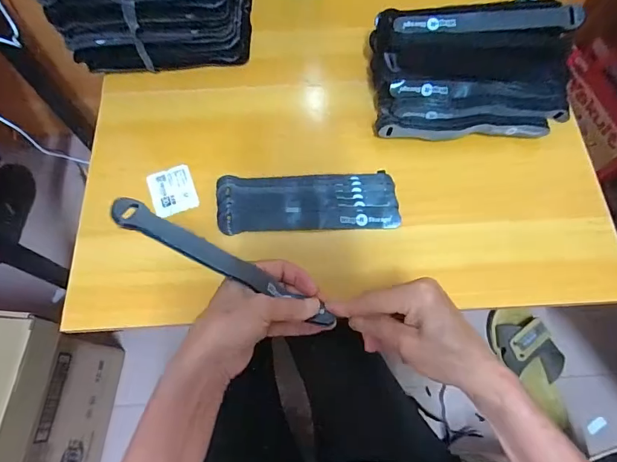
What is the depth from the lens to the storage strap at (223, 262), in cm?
32.4
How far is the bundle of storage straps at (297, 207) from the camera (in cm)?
45.6
